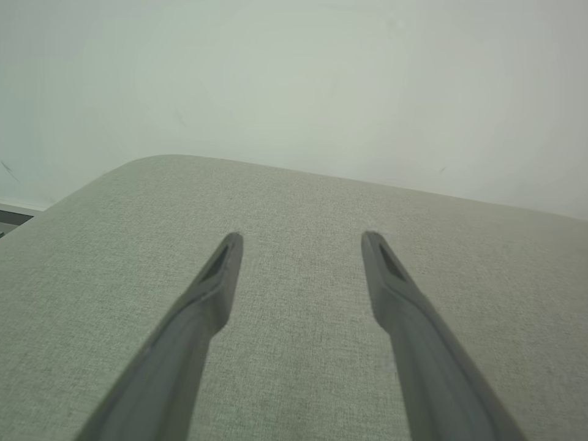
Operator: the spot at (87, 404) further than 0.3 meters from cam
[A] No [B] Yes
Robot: A
